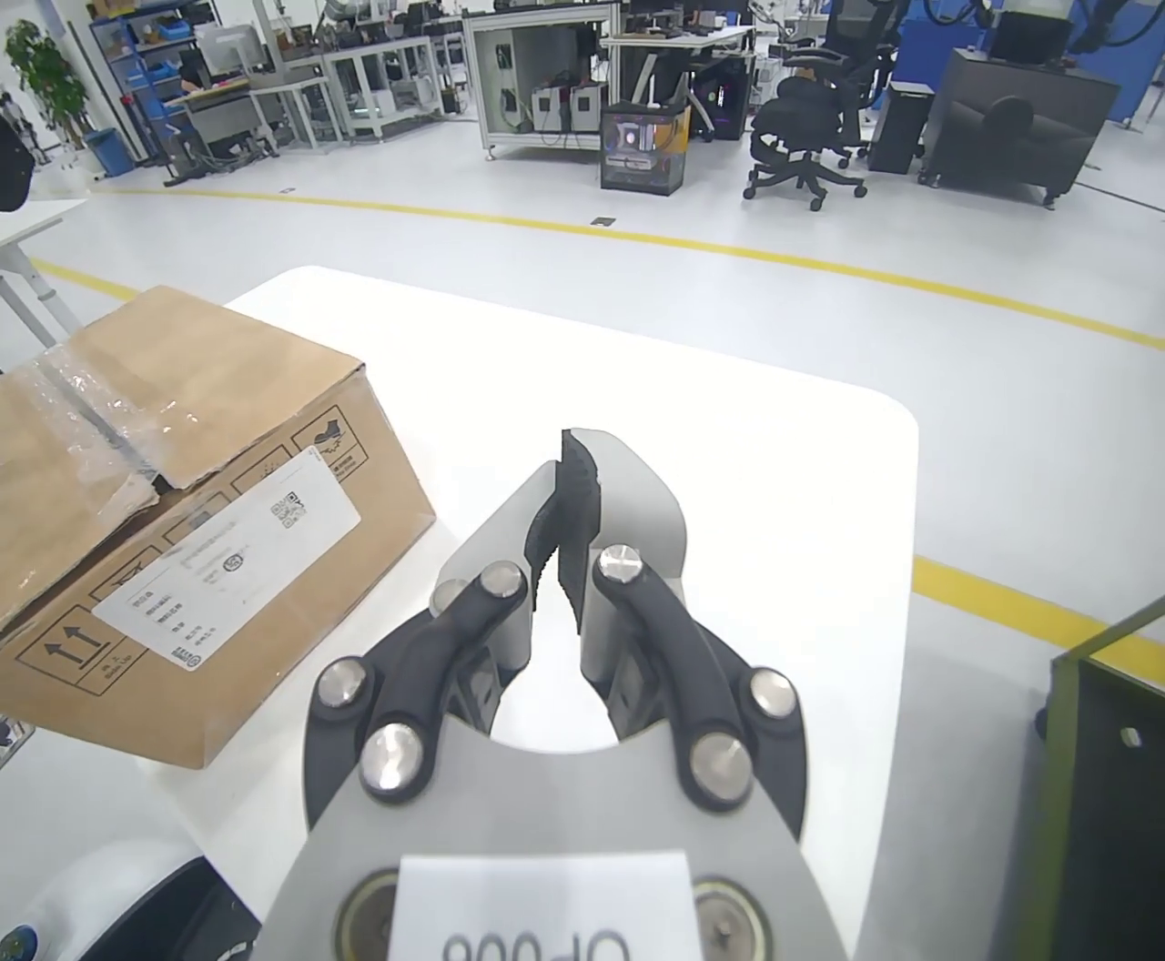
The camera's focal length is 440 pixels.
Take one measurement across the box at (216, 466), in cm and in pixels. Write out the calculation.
Physical span ≈ 32.3 cm
Edges: (216, 307), (216, 753)
Apparent span = 753 − 307 = 446 px
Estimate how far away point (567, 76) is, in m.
2.975
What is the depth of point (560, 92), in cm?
285.9
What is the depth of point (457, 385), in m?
0.511
